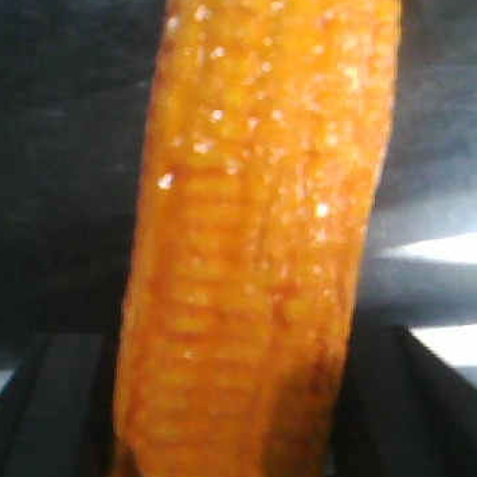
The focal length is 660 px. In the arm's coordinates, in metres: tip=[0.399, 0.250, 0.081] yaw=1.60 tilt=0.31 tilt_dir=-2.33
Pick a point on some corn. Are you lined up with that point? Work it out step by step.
Corn: pixel (269, 126)
Spot straight below the gripper: (221, 383)
Error right in the picture ≈ 0.011 m
Error up in the picture ≈ 0.045 m
Picture right, in the arm's axes = (cos(yaw), sin(yaw)) = (cos(1.60), sin(1.60)) = (-0.029, 1.000)
Picture up, in the arm's axes = (-sin(yaw), cos(yaw)) = (-1.000, -0.029)
Move = error right × picture right + error up × picture up = 0.011 × (-0.029, 1.000) + 0.045 × (-1.000, -0.029) = (-0.045, 0.010) m
New position = tip + move = (0.399, 0.250) + (-0.045, 0.010) = (0.354, 0.260) m
Distance to move = √((-0.045)² + 0.010²) = 0.046 m
Lined up (within 0.02 m)? 0.046 ≥ 0.02, so no
